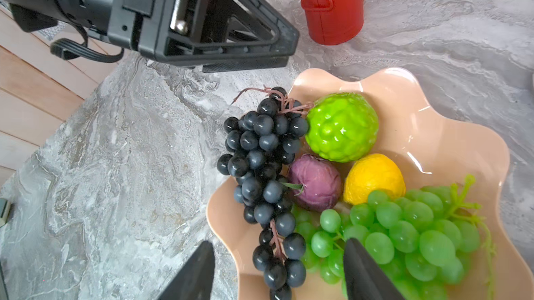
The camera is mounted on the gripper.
How far does the red pencil cup sit to either side of the jaws? Right: 80 mm
How far does the salmon-pink fruit bowl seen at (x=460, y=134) sit to either side of the jaws? Right: 160 mm
How far does the bumpy lime-green ball sit to either side of the jaws? Right: 60 mm
How far does the purple fruit seen at (x=314, y=183) sit to either side of the jaws? Right: 36 mm
How far does the yellow fruit seen at (x=374, y=178) sit to either side of the jaws? Right: 88 mm
In the approach direction, what's the distance between the fingertips and the bumpy lime-green ball? 119 mm
tcp to the salmon-pink fruit bowl along the approach axis, how far 107 mm
Report the distance the red pencil cup lies ahead of the fingertips along the gripper's heading. 279 mm
